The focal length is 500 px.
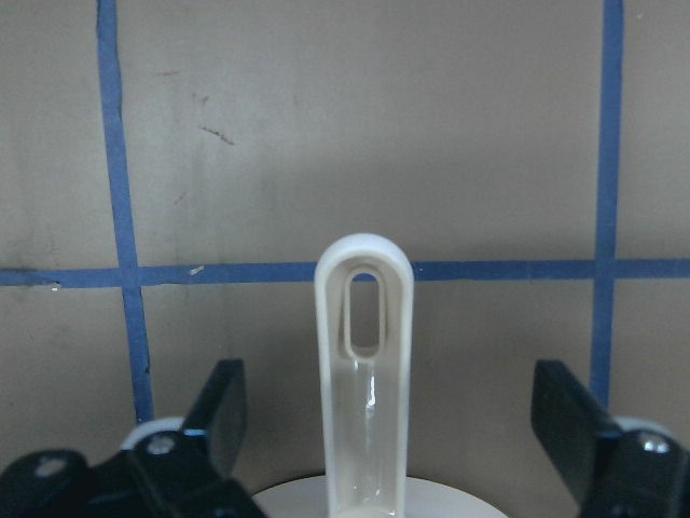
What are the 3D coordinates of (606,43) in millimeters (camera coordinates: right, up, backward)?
(117, 98, -227)

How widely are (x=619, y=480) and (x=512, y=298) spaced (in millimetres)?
153

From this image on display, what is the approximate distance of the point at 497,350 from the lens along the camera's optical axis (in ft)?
0.801

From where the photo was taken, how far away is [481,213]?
23.8cm

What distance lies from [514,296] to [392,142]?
0.094m

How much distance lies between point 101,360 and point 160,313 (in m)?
0.041

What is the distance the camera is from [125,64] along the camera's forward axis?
239 mm

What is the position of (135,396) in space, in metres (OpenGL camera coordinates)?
(-0.111, -0.072, -0.257)

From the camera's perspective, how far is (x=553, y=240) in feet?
0.779

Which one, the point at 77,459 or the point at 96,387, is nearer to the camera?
the point at 77,459

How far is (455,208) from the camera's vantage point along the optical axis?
0.238m

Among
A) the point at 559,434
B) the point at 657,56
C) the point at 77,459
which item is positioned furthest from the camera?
the point at 657,56

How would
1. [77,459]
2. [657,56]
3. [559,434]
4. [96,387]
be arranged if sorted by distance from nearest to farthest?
1. [77,459]
2. [559,434]
3. [657,56]
4. [96,387]

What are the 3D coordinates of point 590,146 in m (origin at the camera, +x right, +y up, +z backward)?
(0.112, 0.052, -0.232)

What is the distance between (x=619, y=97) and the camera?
0.229 metres

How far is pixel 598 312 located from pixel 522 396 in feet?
0.180

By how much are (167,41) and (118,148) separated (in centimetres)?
5.7

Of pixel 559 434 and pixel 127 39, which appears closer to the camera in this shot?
pixel 559 434

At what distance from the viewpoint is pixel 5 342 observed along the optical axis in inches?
10.15

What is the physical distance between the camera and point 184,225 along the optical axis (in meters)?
0.246

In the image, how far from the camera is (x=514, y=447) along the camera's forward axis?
0.249 m

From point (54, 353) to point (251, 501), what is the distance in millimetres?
219

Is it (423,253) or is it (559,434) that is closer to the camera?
(559,434)
